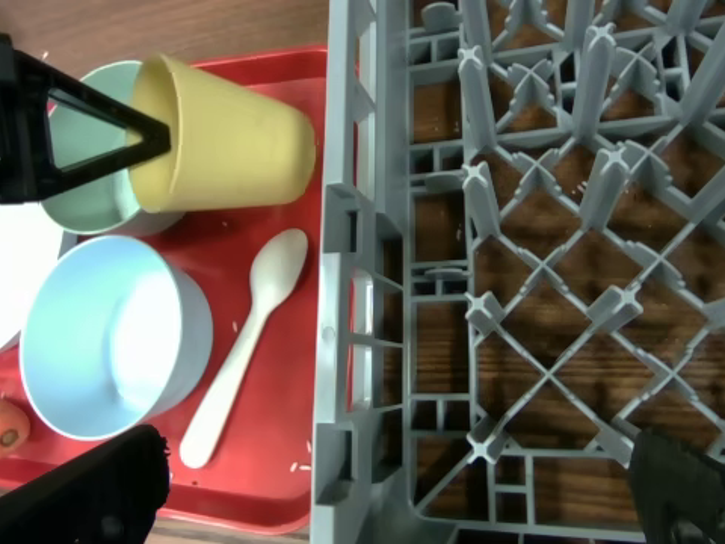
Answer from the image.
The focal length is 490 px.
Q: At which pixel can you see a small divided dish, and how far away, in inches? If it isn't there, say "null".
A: null
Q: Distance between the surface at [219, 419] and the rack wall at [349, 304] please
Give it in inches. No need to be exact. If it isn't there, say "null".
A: 6 in
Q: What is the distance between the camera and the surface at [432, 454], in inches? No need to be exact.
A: I'd estimate 10 in.
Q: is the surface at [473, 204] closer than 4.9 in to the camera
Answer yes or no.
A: No
